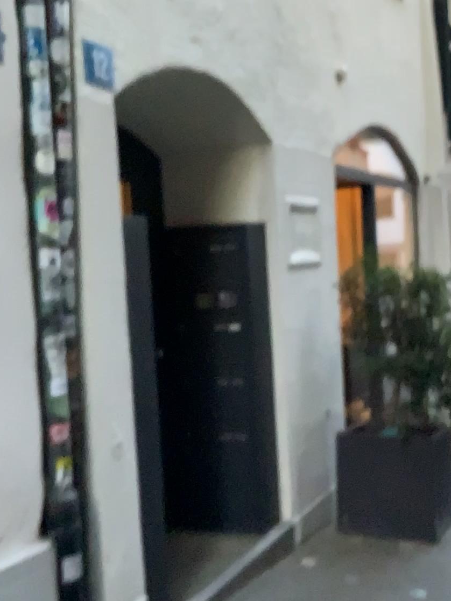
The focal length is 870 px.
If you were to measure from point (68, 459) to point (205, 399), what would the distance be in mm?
1718

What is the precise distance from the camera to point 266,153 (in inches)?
188

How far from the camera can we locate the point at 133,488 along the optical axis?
3.43m

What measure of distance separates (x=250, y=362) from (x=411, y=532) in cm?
137

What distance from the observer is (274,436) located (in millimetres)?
4831

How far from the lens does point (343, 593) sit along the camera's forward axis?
161 inches

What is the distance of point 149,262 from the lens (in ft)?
15.9

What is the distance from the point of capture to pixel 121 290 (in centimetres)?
331

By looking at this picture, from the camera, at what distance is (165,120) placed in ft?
14.9

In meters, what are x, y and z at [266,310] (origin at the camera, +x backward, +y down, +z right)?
(-4.80, 0.06, 0.23)

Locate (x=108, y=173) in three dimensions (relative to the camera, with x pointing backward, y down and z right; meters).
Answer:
(-3.23, -0.47, -0.43)

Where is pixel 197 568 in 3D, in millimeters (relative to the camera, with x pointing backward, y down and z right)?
(-4229, 1301, -134)

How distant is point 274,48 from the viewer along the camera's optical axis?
481 centimetres

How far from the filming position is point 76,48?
10.3ft
